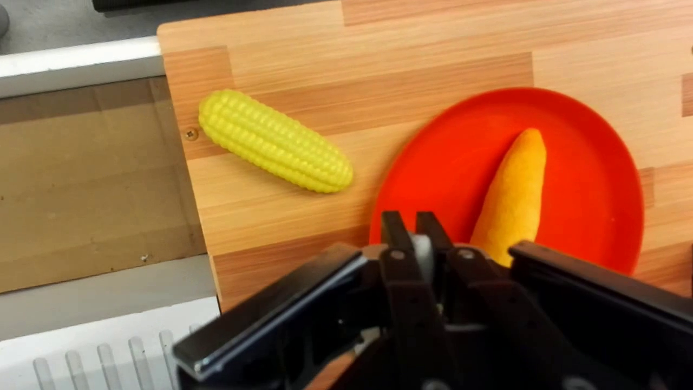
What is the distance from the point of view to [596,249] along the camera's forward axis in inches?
10.44

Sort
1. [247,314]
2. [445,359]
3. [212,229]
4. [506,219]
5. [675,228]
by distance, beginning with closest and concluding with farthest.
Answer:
[445,359]
[247,314]
[506,219]
[212,229]
[675,228]

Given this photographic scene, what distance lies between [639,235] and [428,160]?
0.146 m

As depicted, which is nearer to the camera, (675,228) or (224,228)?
(224,228)

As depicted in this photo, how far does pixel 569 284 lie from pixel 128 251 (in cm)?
33.3

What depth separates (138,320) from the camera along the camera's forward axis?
0.247m

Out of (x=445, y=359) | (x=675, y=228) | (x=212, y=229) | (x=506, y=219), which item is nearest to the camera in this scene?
(x=445, y=359)

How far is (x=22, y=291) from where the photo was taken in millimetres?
325

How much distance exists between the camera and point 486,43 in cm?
24.5

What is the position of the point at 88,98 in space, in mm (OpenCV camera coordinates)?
(-189, -72, 291)

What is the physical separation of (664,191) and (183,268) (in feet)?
1.180

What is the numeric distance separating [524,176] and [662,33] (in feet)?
0.479

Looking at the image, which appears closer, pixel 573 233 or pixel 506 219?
pixel 506 219

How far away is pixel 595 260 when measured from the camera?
0.870ft

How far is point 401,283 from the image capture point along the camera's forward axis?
104mm

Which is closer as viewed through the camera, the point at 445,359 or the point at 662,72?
the point at 445,359

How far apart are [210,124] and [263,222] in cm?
6.8

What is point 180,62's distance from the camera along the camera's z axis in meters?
0.222

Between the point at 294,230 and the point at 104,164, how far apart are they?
0.174m

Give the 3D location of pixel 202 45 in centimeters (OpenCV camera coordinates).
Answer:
(-8.1, -8.5, 22.2)

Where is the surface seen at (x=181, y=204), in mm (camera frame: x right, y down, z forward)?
(-137, 7, 331)

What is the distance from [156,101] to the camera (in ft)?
0.983

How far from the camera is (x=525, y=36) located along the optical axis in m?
0.248
